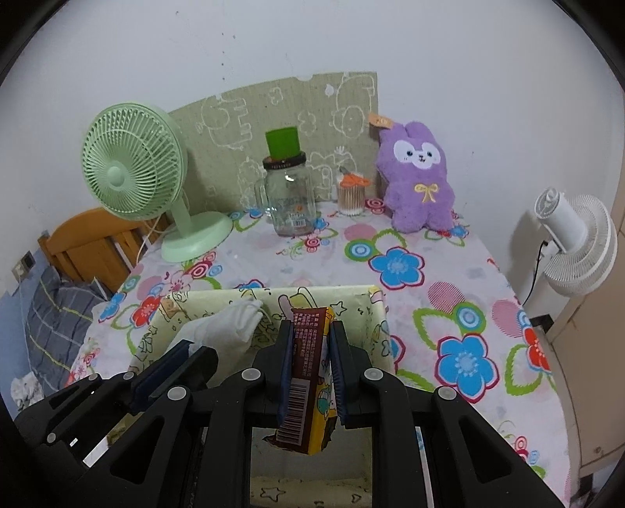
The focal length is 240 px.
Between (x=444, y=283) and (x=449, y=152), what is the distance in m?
0.325

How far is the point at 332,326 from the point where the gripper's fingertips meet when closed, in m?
0.021

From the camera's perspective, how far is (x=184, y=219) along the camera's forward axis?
0.436 meters

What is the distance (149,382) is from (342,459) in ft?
0.530

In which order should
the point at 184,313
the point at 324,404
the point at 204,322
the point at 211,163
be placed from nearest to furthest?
the point at 324,404 → the point at 204,322 → the point at 184,313 → the point at 211,163

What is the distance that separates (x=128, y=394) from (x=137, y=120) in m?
0.337

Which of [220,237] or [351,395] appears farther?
[220,237]

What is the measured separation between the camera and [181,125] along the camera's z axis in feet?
1.348

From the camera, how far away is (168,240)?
45.4 cm

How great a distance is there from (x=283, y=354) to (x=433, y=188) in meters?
0.379

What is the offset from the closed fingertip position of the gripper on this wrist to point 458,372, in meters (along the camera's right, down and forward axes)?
(0.150, 0.071, 0.068)

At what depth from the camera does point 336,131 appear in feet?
1.393

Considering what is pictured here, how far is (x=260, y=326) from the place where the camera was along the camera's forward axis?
207 millimetres

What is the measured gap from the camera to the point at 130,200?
0.291 m

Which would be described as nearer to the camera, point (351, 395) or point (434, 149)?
point (351, 395)

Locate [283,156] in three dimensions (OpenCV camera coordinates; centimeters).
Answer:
(-4.1, -17.2, 34.3)

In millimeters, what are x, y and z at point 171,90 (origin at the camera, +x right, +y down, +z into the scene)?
(-303, -388, 352)

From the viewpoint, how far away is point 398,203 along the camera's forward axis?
0.379 meters

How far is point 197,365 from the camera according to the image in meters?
0.100

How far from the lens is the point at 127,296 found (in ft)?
1.184

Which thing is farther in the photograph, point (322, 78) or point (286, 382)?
point (322, 78)

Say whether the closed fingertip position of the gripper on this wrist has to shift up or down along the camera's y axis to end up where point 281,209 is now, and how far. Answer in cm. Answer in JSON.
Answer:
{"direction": "up", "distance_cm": 13.3}

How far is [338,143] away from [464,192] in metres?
0.323

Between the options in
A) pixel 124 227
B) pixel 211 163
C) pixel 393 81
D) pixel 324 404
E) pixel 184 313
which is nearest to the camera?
pixel 324 404

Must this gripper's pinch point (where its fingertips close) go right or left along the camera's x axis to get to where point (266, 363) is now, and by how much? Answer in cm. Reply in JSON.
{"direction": "left", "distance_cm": 1.8}

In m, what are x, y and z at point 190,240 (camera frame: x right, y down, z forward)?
(-0.239, -0.055, 0.434)

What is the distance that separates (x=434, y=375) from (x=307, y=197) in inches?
12.54
